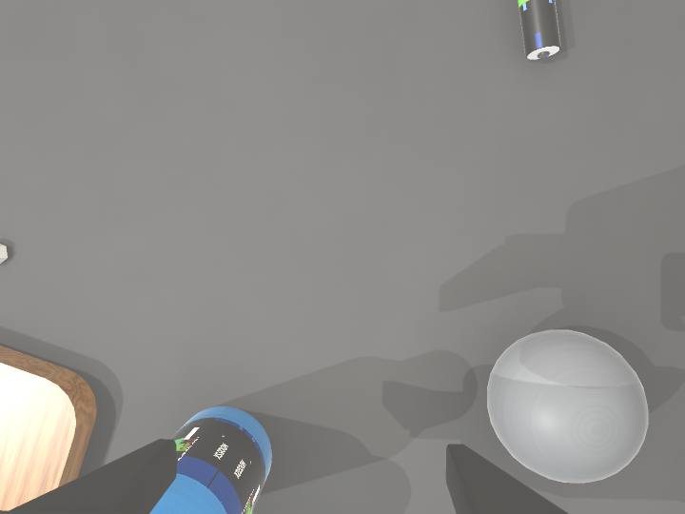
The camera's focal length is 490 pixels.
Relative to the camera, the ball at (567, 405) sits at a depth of 17 centimetres.
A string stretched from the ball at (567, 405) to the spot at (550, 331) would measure 3 centimetres.
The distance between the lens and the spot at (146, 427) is 23 centimetres.
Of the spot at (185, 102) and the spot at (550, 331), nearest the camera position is the spot at (550, 331).
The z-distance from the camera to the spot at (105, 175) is 23 centimetres.
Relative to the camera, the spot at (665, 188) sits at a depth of 22 centimetres.
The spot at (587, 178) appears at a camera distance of 22 centimetres.
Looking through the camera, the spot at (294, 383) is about 22 centimetres away.
